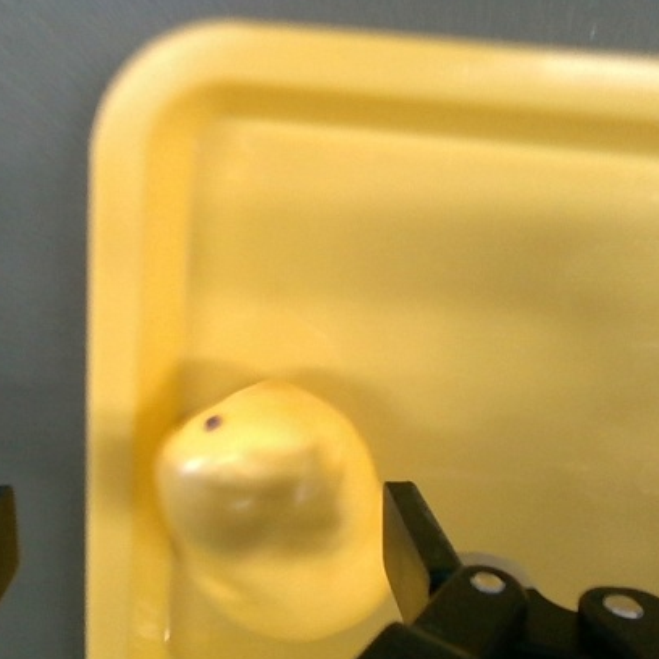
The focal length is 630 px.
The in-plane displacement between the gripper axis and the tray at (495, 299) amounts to 9.3 centimetres right and 5.5 centimetres up.
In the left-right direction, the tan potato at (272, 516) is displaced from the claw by 1.9 centimetres right.
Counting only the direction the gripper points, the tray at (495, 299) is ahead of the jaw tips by 4.4 centimetres.
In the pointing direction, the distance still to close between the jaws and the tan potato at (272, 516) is 1.5 centimetres.
